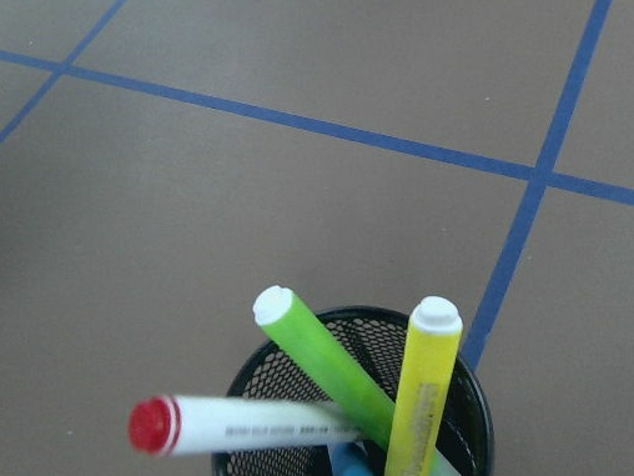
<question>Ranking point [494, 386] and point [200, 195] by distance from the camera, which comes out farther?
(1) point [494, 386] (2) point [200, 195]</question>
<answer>2</answer>
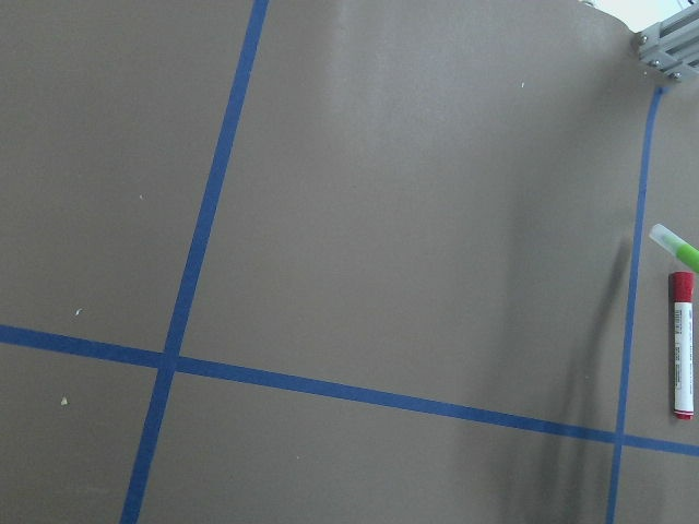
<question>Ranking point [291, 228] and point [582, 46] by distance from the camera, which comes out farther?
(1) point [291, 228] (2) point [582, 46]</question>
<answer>2</answer>
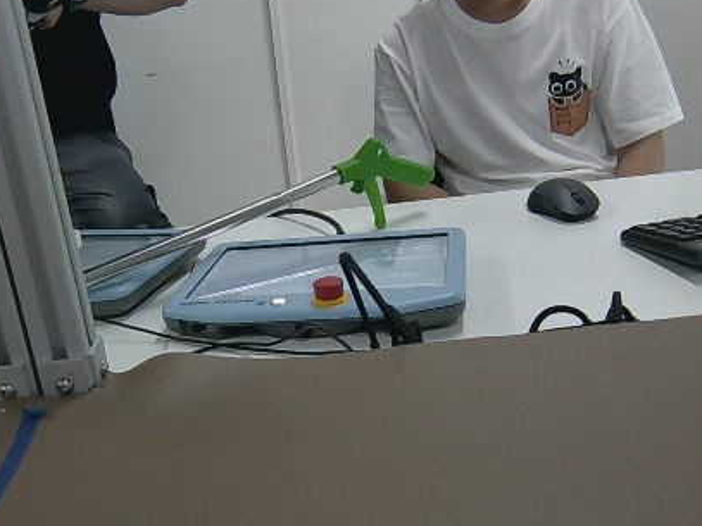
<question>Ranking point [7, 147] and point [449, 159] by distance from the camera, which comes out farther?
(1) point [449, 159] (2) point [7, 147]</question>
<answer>1</answer>
